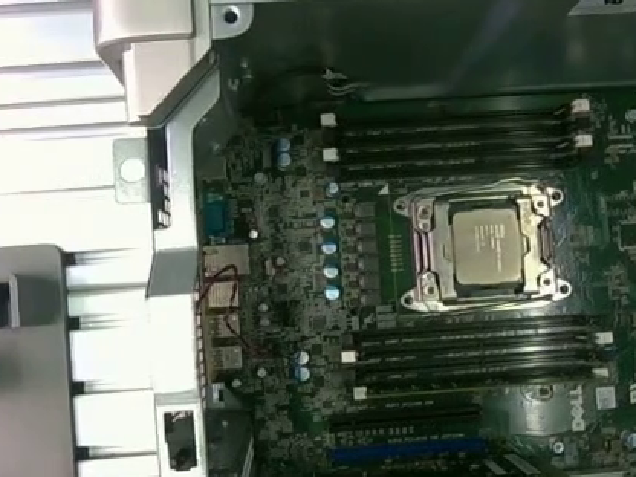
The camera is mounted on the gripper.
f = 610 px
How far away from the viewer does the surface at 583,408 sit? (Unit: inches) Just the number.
14.0
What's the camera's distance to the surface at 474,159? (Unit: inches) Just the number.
14.4
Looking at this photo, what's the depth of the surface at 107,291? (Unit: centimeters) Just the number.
36.9
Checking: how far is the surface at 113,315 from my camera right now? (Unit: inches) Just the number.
14.5
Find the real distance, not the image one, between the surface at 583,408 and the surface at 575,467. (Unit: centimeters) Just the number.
3.5
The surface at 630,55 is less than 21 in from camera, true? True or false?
true
